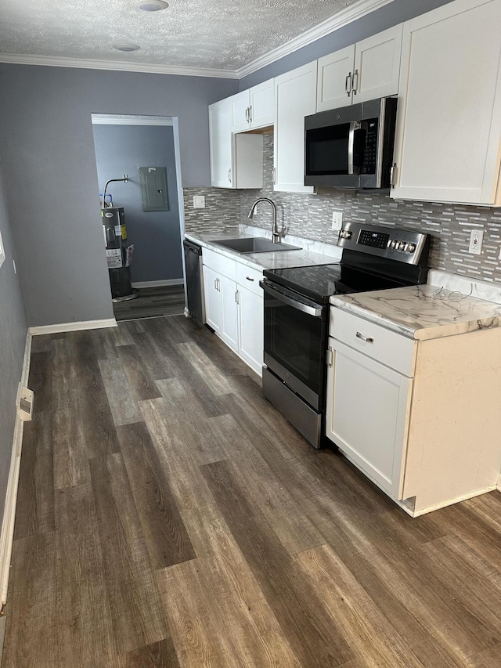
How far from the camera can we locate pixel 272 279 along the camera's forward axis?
2.90 meters

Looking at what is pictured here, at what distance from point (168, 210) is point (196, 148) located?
6.02 ft

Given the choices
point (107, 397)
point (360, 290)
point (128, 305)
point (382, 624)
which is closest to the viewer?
point (382, 624)

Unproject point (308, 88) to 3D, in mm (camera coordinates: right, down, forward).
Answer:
(356, -1495, 2908)

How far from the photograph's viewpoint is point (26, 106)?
4.13 m

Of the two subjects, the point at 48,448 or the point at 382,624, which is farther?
the point at 48,448

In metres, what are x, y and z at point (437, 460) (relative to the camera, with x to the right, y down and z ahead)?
(0.81, 0.55, 2.07)

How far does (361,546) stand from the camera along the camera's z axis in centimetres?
196

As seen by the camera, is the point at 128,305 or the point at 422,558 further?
the point at 128,305

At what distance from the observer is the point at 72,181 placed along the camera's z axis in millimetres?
4457

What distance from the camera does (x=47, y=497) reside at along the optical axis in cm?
229

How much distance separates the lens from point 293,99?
3092mm

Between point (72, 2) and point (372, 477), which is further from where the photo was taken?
point (72, 2)

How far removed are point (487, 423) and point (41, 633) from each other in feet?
6.33

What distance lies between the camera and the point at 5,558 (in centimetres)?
185

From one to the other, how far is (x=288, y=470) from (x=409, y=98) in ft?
6.14

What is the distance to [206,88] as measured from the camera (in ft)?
15.4

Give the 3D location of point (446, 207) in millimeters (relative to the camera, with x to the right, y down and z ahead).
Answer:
(980, -634, 2383)

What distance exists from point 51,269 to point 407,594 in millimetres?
4085

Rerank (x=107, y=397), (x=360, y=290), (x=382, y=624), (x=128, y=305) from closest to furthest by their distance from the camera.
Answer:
1. (x=382, y=624)
2. (x=360, y=290)
3. (x=107, y=397)
4. (x=128, y=305)

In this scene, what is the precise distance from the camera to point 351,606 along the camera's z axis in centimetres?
168

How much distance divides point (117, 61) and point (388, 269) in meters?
3.21

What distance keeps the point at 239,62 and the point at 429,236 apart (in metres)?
2.86
